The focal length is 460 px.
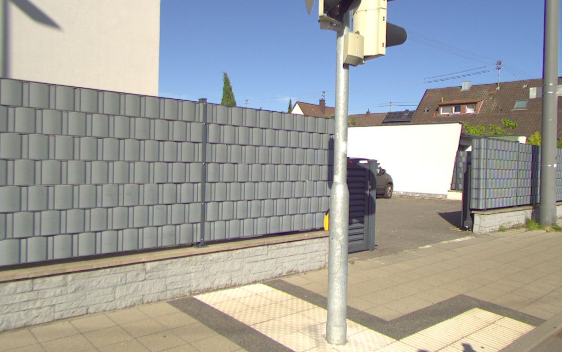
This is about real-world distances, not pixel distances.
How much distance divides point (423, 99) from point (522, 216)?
47750 millimetres

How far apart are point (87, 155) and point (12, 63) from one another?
17.3 feet

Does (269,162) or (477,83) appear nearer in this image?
(269,162)

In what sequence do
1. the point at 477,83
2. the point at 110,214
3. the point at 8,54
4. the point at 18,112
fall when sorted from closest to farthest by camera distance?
the point at 18,112
the point at 110,214
the point at 8,54
the point at 477,83

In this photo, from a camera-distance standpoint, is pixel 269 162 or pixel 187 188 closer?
pixel 187 188

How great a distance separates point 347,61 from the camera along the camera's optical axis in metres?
3.64

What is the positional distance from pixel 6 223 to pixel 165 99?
1.72 meters

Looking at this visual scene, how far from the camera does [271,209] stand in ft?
17.7

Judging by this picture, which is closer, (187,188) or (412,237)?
(187,188)

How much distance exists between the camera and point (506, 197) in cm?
1007

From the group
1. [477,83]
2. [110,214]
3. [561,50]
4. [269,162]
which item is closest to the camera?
[110,214]

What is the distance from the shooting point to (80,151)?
3.88 meters

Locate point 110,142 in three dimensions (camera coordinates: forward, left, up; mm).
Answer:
(4046, 1527, 292)

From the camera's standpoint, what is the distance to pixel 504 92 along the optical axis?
49759 millimetres

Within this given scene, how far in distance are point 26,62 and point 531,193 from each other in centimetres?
1134

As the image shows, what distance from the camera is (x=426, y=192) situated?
18.3 metres

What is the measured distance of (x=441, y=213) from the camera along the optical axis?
12.2 m

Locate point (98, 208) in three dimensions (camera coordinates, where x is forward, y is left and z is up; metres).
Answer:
(3.99, 1.61, -0.28)

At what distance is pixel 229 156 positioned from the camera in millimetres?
4908

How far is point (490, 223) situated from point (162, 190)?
7.46 meters

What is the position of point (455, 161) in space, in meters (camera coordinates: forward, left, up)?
(17.49, -6.65, 0.53)

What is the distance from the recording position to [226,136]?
4.88 m

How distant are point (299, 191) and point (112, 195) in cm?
236
